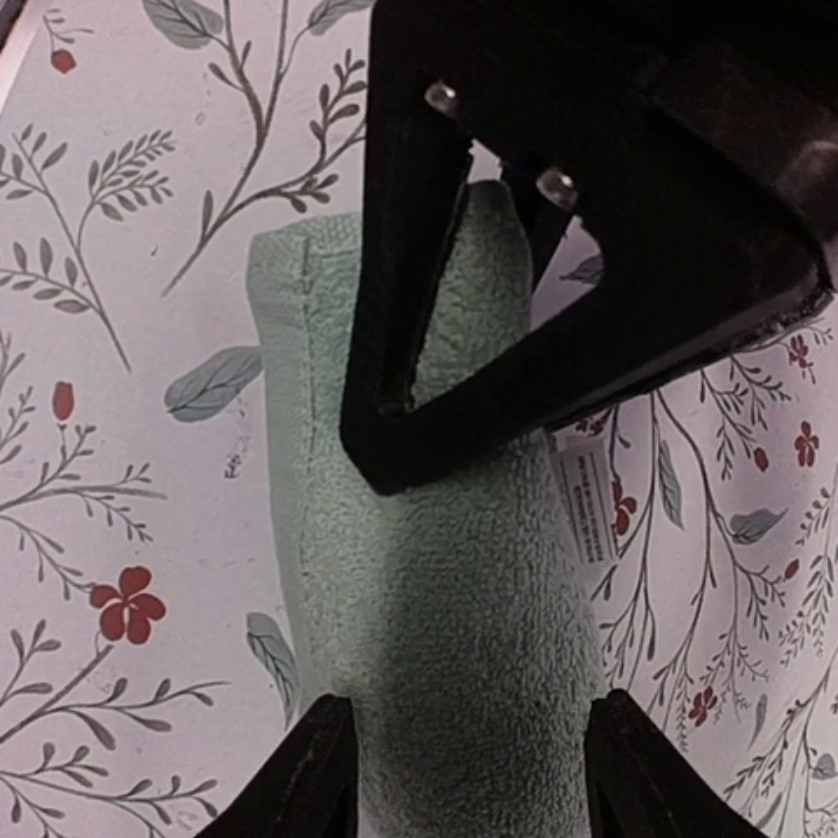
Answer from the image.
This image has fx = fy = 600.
Across and up/down, how far is the green towel at pixel <439, 603> from where the TCP is pointing? Reply in plain English.
Answer: 0.5 centimetres left and 1.6 centimetres up in the end effector's frame.
Across and up/down, how far is the white tag from where the TCP is pointing? Reply in plain English.
Answer: 3.2 centimetres right and 0.6 centimetres up in the end effector's frame.
If the end effector travels 3 centimetres straight along where it's pointed, does it stop short of the white tag?
Answer: yes
What distance is the green towel at pixel <439, 603> from the camera at? Reply in plain English.
Answer: Its depth is about 9.8 centimetres.
